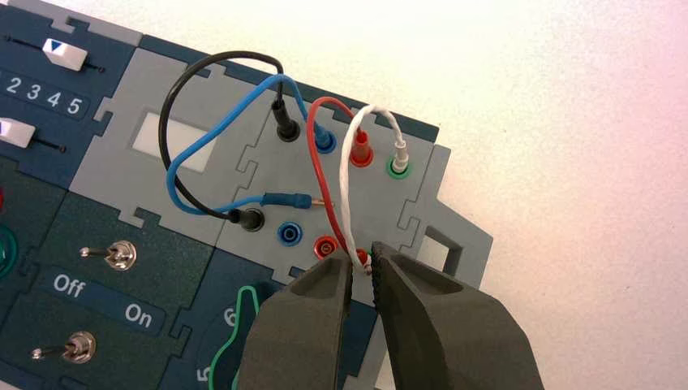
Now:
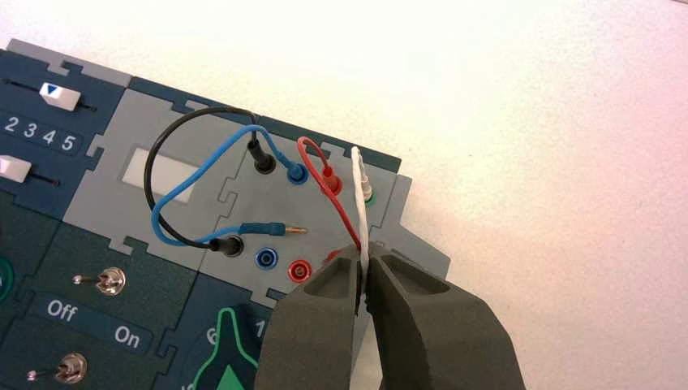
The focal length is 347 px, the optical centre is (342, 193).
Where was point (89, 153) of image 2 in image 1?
[97, 117]
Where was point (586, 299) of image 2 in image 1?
[630, 288]
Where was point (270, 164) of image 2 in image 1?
[294, 131]
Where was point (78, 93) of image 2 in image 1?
[84, 52]
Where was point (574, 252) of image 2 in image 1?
[617, 237]
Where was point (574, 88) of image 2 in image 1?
[621, 59]
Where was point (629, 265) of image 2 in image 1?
[680, 252]
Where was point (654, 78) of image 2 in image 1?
out of view
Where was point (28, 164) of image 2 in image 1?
[32, 128]
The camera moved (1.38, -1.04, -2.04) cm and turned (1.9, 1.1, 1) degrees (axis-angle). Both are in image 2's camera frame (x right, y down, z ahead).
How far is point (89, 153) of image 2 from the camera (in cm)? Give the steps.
Match in image 1: (97, 117)
Lens distortion: small
Without the rotation = (97, 117) rotated by (-1.9, -1.1, -1) degrees = (87, 132)
Disparity in y = 132 - 153 = -21 px
Pixels from centre = 132 - 193 = -61 px
Depth = (focal length * move down - pixels from centre * move ahead) / disparity = (347 * (-1.04) - (-61) * (-2.04)) / (-21) = (-360.88 - 124.44) / (-21) = -485.32 / (-21) = 23.1 cm
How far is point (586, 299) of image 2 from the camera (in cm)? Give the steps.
Match in image 1: (630, 288)
Lens distortion: small
Without the rotation = (630, 288) rotated by (-1.9, -1.1, -1) degrees = (623, 294)
Disparity in x = 623 - 586 = 37 px
Pixels from centre = 623 - 342 = 281 px
Depth = (focal length * move right - pixels from centre * move ahead) / disparity = (347 * 1.38 - 281 * (-2.04)) / 37 = (478.86 - (-573.24)) / 37 = 1052.1 / 37 = 28.4 cm
